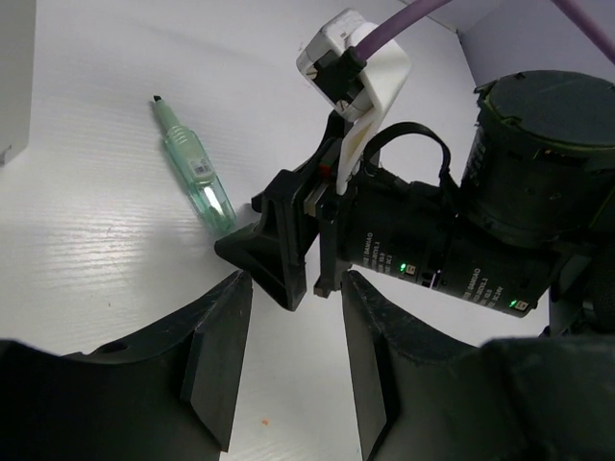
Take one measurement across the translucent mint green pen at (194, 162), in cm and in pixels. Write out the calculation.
Physical size ~ 2.7 cm
Edges: (176, 172), (206, 156)
Apparent size = sqrt((206 - 176)**2 + (172 - 156)**2) = 34 px
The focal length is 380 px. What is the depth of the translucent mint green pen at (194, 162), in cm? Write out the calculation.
Depth = focal length * physical size / apparent size = 380 * 2.7 / 34 = 30.2 cm
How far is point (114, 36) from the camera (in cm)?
28.9
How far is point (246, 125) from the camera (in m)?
0.341
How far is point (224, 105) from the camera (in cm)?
33.3
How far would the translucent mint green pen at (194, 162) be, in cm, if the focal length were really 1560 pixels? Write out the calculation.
Depth = focal length * physical size / apparent size = 1560 * 2.7 / 34 = 123.9 cm
